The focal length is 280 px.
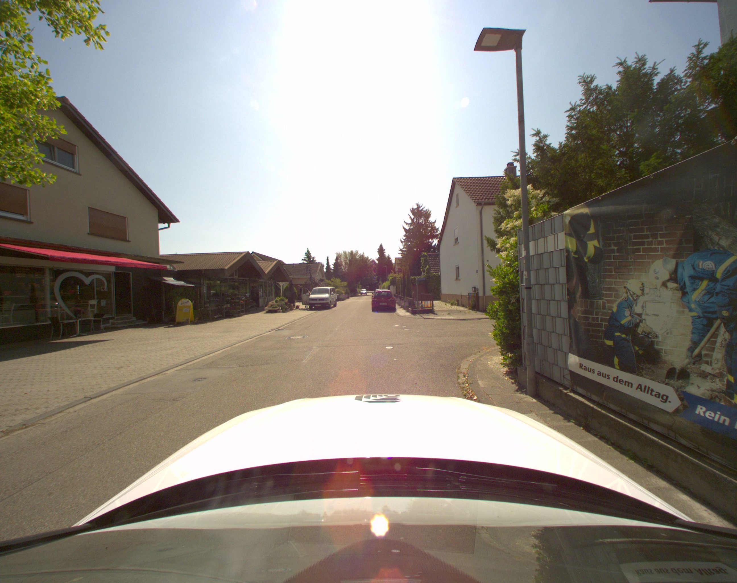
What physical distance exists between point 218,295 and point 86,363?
13387 mm

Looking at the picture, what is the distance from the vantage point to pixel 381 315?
54.0 ft

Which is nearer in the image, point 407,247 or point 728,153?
point 728,153

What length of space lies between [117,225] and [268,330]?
32.7 feet

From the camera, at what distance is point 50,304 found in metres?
13.2

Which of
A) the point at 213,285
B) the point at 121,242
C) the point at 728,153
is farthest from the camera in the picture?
the point at 213,285

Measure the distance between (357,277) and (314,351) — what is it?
206 feet

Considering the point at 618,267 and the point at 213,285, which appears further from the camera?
the point at 213,285

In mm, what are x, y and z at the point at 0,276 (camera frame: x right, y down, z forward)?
(-18174, -622, 13444)

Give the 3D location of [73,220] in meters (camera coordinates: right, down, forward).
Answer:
(-13.12, -3.00, 12.07)

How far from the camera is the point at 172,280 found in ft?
55.7

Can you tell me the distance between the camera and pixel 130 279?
14685mm

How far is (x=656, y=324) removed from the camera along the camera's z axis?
7.20 ft

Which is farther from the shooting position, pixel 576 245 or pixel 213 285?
pixel 213 285

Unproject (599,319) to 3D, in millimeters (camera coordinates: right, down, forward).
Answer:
(2235, 291, 2728)

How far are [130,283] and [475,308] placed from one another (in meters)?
19.5

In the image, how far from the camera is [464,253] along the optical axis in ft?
62.5

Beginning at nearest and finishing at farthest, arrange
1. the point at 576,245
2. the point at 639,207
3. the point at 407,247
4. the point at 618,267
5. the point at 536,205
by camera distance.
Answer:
the point at 639,207 → the point at 618,267 → the point at 576,245 → the point at 536,205 → the point at 407,247

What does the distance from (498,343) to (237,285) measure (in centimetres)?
2316

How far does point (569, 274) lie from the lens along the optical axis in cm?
309

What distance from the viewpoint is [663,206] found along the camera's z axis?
207 cm

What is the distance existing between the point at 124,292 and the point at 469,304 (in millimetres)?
19875

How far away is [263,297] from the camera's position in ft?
88.3
